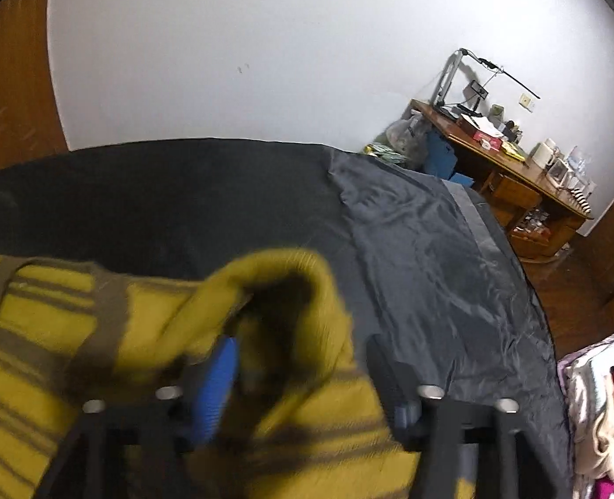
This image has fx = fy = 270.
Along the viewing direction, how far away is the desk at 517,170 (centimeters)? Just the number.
96.4

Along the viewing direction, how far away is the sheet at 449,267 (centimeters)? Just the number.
24.8

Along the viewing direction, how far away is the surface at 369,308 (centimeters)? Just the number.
20.2

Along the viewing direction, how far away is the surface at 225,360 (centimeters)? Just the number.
9.2

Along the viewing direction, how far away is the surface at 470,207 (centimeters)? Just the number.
33.4

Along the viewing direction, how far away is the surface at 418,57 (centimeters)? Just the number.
100.8

